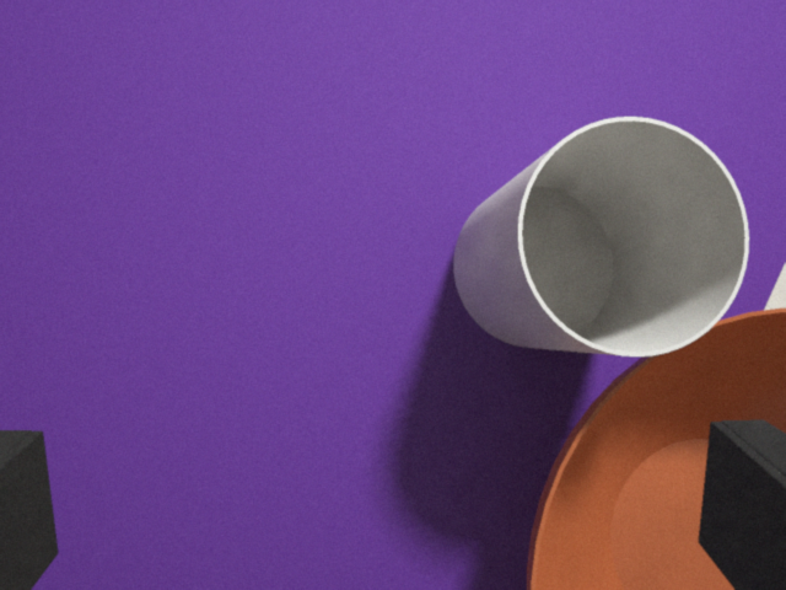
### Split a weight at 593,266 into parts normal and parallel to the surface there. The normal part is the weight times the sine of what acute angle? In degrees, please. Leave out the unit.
90

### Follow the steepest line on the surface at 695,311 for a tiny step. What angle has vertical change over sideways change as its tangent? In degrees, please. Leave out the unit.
90

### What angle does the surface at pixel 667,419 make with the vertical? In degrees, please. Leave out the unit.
54

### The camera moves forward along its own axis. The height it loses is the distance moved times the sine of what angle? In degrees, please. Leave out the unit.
83

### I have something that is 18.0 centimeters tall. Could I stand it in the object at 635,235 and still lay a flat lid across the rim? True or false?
False.

